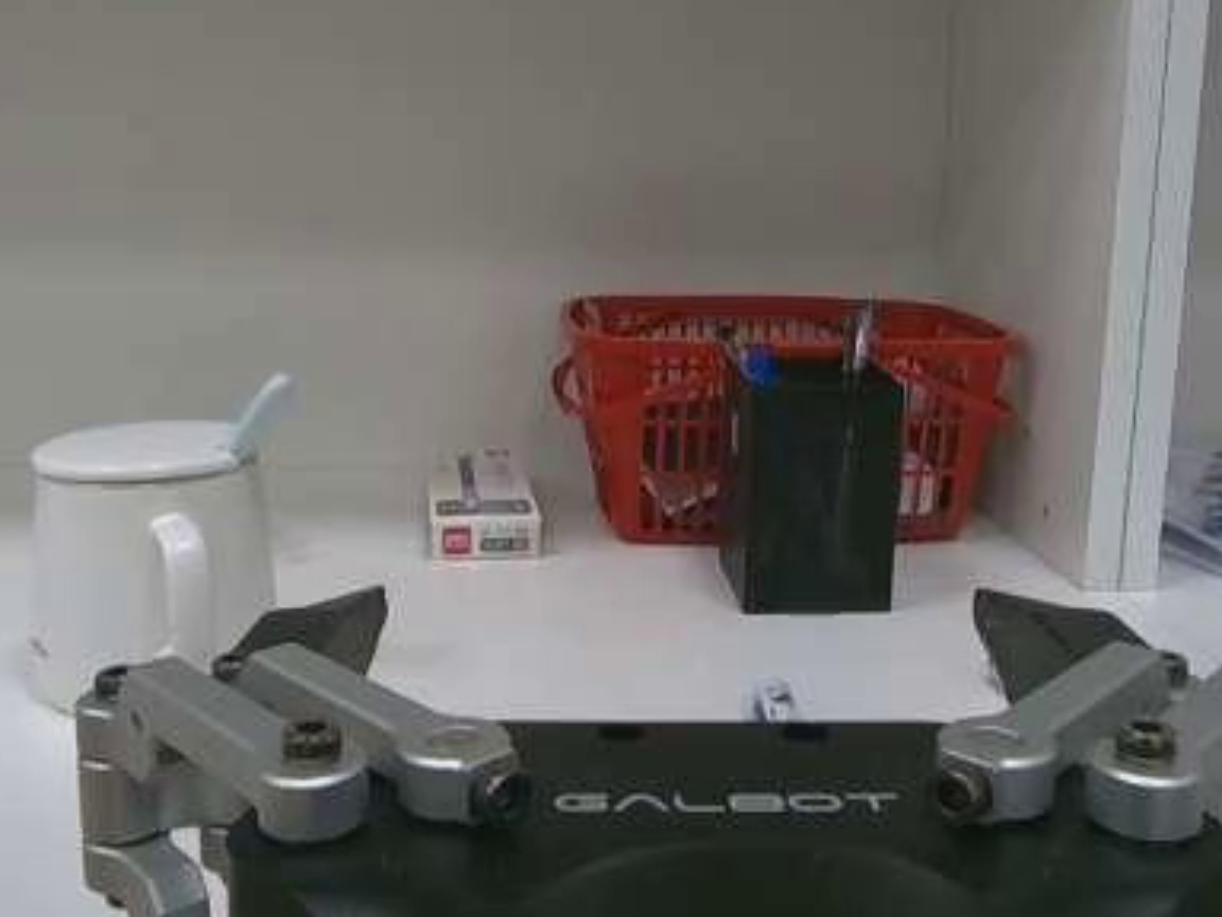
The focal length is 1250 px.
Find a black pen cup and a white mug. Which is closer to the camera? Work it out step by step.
Black pen cup: at (813, 485), depth ≈ 56.6 cm
White mug: at (144, 558), depth ≈ 44.2 cm
Comparison: 44.2 < 56.6
Closer to the camera: white mug
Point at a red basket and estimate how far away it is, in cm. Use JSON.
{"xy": [663, 444], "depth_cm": 65.1}
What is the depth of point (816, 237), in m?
0.81
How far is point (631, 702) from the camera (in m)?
0.48
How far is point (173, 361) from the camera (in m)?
0.79
